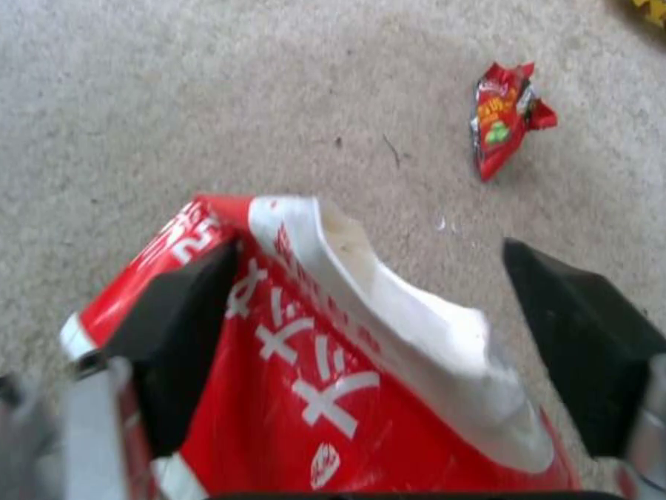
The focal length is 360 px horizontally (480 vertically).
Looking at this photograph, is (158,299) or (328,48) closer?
(158,299)

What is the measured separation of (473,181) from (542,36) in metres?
0.154

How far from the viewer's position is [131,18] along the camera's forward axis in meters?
0.191

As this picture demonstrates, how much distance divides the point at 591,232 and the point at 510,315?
0.264ft

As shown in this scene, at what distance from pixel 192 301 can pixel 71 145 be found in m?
0.107

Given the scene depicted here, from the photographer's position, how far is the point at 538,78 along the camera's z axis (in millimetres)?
256

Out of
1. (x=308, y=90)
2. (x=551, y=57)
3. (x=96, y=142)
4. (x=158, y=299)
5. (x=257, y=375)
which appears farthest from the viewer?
(x=551, y=57)

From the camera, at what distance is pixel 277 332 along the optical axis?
12.1 centimetres

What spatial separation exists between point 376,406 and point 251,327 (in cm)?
4.6

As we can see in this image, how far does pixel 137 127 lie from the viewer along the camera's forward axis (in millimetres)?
166

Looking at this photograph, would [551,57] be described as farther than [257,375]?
Yes

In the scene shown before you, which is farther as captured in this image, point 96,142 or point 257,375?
point 96,142

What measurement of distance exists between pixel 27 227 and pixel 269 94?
11.3 cm

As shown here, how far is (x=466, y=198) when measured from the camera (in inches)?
7.61

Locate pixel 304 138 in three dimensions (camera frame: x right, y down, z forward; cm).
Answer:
(-1.5, -4.3, 18.5)

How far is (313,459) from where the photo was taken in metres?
0.112

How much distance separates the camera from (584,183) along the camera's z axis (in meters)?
0.221

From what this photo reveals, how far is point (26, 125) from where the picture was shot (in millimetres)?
154

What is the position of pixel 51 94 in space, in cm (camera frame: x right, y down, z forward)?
(-12.6, -5.2, 16.3)

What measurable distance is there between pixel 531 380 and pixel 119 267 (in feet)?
0.578

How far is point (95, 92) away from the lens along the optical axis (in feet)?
0.553

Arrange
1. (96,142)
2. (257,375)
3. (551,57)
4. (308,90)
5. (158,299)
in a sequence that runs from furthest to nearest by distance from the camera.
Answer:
(551,57) → (308,90) → (96,142) → (257,375) → (158,299)

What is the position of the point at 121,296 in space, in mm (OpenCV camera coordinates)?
(-70, 12, 120)
